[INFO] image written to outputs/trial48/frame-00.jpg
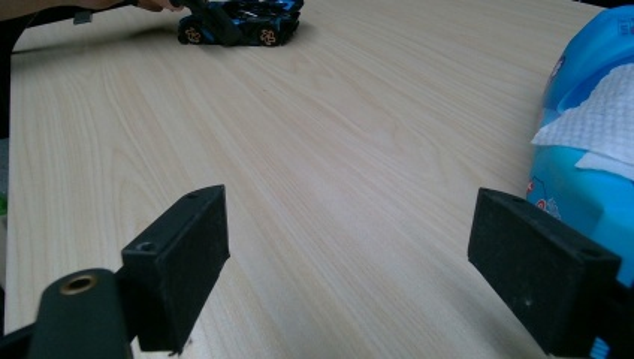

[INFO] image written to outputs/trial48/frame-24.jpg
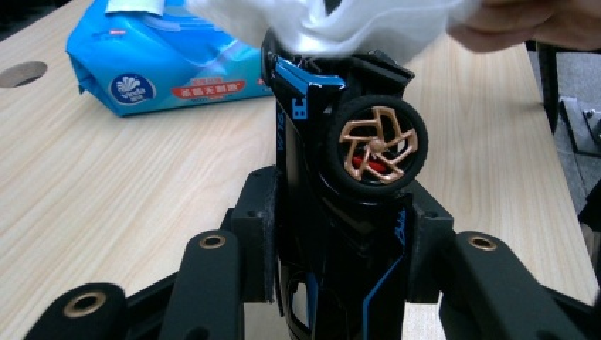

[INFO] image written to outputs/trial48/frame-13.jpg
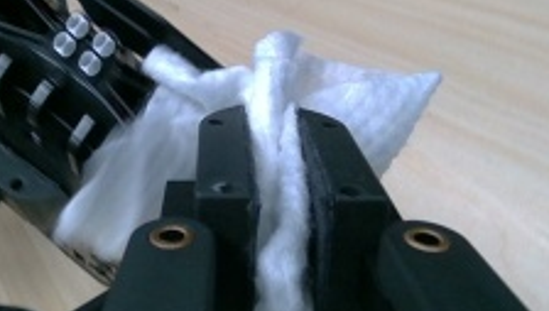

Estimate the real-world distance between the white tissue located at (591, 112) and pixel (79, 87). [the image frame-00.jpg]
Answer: 0.399 metres
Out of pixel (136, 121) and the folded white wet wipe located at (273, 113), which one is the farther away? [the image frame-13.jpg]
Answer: pixel (136, 121)
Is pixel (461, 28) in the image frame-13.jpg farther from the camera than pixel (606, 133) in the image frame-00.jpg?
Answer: yes
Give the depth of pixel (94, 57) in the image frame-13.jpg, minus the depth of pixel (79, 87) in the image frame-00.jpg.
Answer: -0.179 metres
